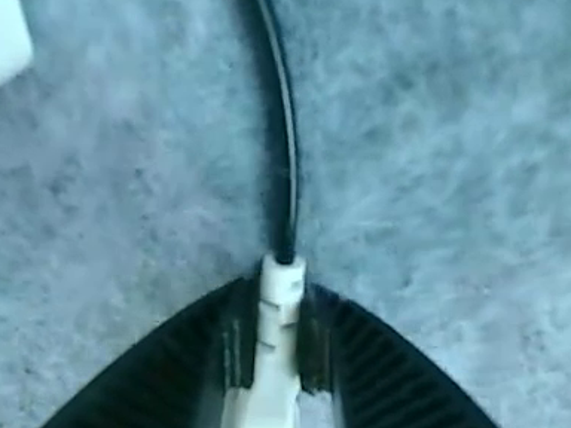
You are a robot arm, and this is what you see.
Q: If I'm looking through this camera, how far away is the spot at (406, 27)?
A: 9.6 cm
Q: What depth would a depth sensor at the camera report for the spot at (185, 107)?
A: 10.5 cm
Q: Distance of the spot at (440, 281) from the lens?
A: 11.9 cm
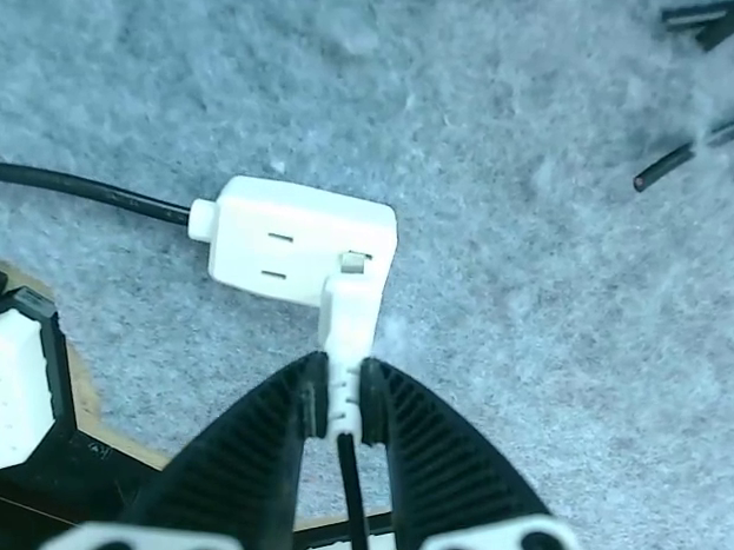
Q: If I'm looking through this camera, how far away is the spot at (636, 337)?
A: 18.0 cm
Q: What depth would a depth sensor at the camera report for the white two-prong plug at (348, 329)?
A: 13.4 cm
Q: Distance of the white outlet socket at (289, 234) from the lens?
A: 14.6 cm
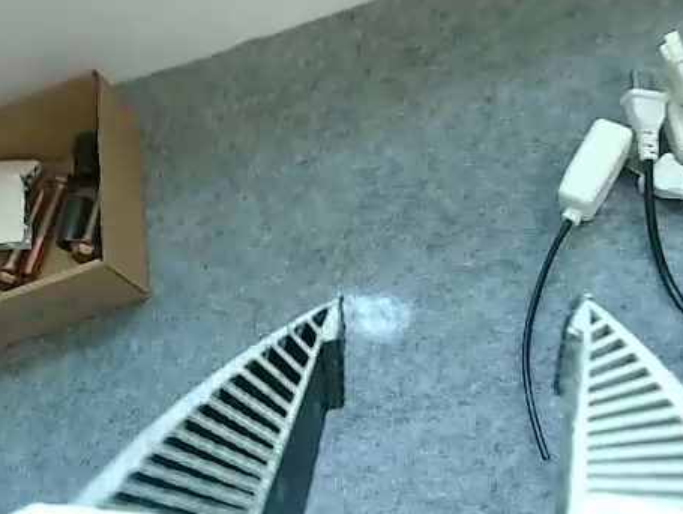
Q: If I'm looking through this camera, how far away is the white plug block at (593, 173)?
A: 36.7 cm
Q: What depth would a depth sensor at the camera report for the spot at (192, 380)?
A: 43.1 cm
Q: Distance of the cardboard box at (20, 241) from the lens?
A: 47.7 cm
